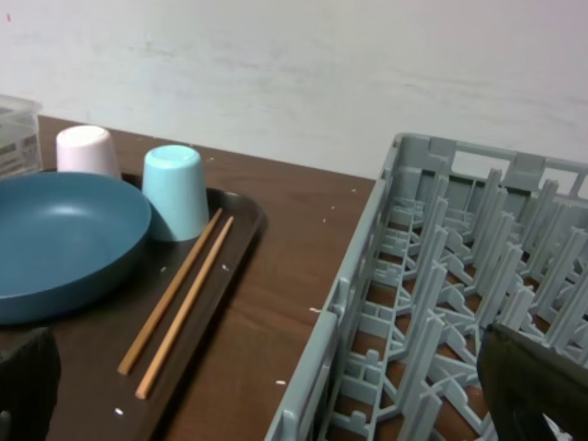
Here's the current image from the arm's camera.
The physical length of the light blue cup located at <175, 190> comes to roughly 10cm.
The image puts the light blue cup located at <175, 190> at a depth of 41cm.
Width-wise, the light blue cup located at <175, 190> comes in at 6cm.
